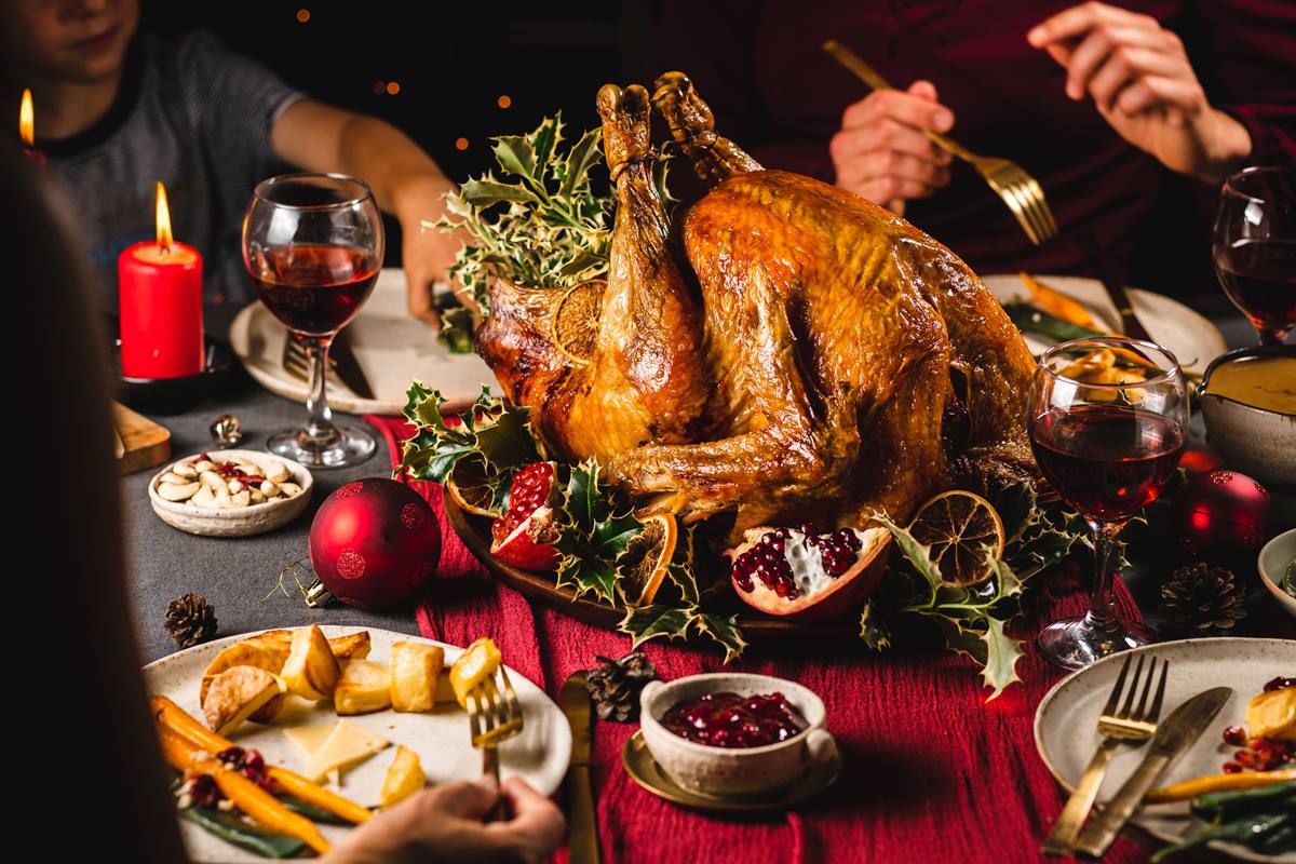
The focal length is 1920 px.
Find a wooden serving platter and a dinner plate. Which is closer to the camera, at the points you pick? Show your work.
Wooden serving platter: pixel (615, 616), depth ≈ 106.1 cm
Dinner plate: pixel (372, 352), depth ≈ 147.1 cm
Compare the depths: 106.1 < 147.1
Answer: wooden serving platter
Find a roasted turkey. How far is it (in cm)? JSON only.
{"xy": [767, 345], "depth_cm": 110.2}
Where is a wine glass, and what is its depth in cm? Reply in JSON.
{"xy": [1104, 468], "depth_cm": 100.0}
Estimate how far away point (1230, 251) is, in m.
1.311
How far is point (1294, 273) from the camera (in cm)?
128.9
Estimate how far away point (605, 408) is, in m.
1.141
